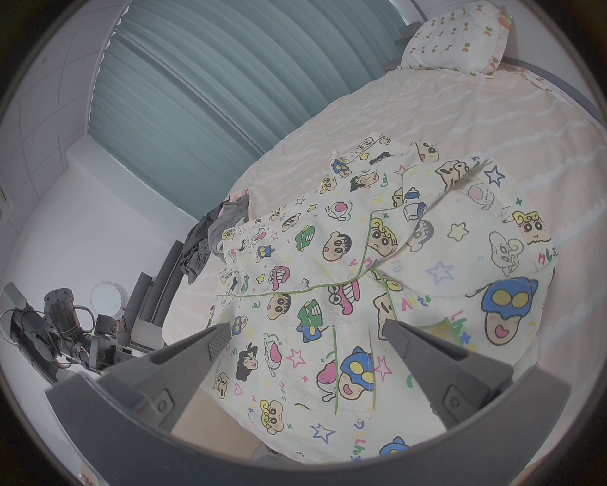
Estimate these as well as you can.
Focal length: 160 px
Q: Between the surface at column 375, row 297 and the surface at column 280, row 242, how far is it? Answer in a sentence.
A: It comes to 22.4 centimeters.
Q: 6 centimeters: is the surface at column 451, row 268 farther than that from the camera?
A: yes
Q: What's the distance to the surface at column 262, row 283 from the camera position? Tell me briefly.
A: Roughly 29.3 centimeters.
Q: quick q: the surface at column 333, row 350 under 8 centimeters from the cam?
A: no
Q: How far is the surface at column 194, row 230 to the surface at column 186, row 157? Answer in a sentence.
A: I'd say 139.8 centimeters.
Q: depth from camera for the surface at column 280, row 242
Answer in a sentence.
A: I'd estimate 33.2 centimeters.
